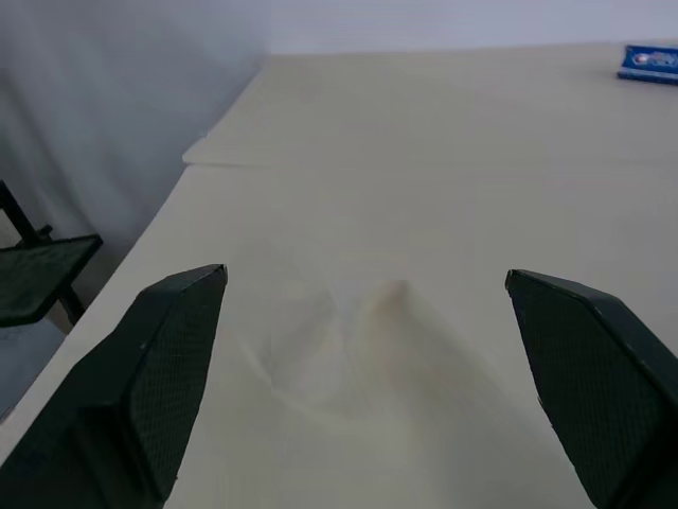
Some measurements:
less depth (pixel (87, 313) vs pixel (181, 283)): pixel (181, 283)
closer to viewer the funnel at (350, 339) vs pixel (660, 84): the funnel at (350, 339)
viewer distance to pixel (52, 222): 34.5 inches
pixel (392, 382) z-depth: 6.0 inches
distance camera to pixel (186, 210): 10.6 inches
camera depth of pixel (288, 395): 5.9 inches
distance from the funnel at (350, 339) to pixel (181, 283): 4.1 inches
